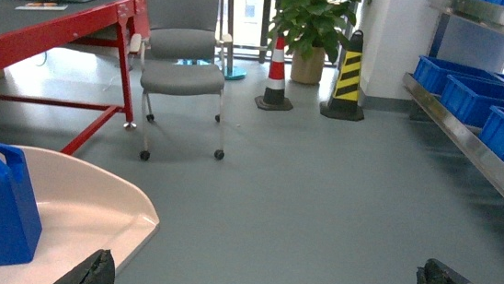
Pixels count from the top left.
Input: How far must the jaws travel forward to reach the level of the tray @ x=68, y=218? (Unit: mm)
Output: 178 millimetres
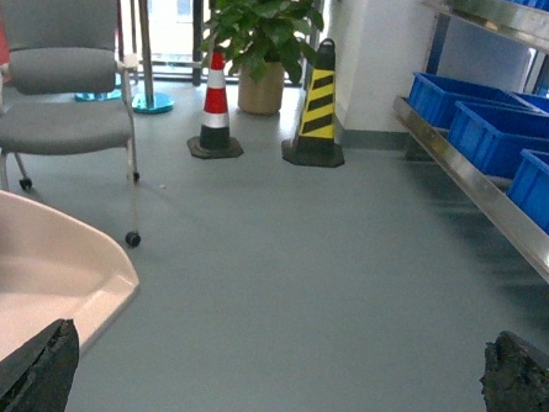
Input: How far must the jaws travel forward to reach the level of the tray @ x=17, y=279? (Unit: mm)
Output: 192 millimetres
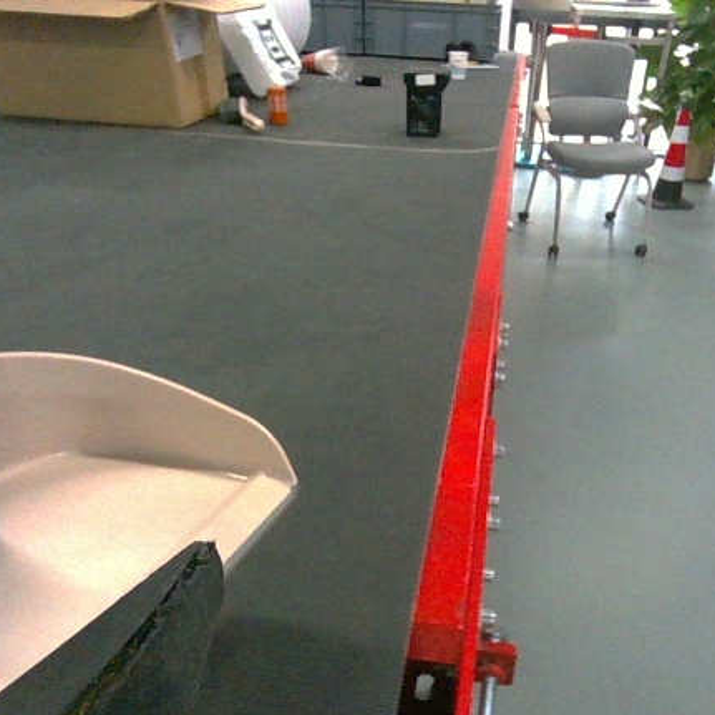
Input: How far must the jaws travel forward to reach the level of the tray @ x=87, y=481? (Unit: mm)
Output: 195 millimetres
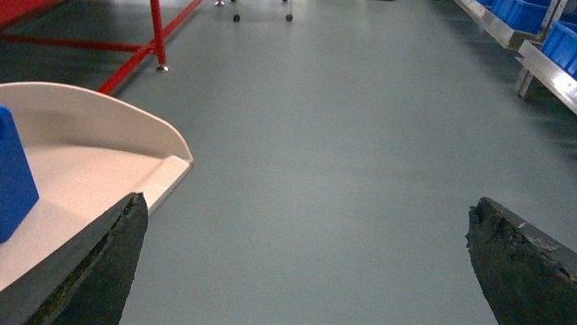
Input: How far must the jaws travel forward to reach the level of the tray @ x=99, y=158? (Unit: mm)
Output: 185 millimetres
